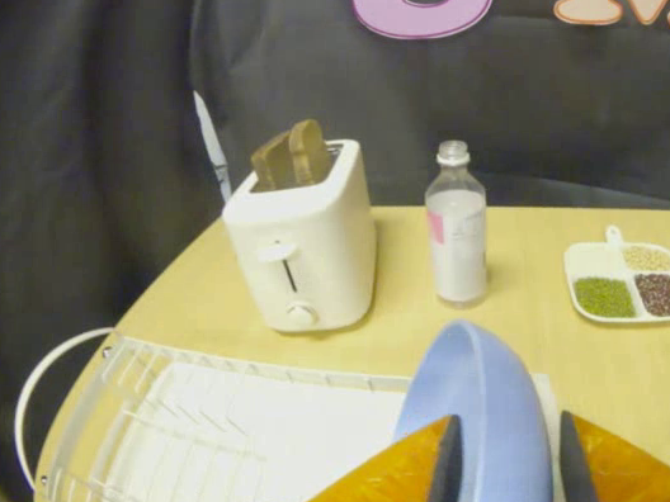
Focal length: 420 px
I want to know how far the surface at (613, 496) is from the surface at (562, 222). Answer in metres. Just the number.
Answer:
0.582
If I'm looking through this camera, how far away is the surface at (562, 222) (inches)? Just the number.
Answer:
22.0
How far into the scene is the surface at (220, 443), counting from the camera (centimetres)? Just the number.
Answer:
34.3
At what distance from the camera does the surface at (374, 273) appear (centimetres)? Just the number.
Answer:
54.7
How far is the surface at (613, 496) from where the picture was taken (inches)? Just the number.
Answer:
2.6
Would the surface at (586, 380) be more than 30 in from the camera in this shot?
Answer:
no
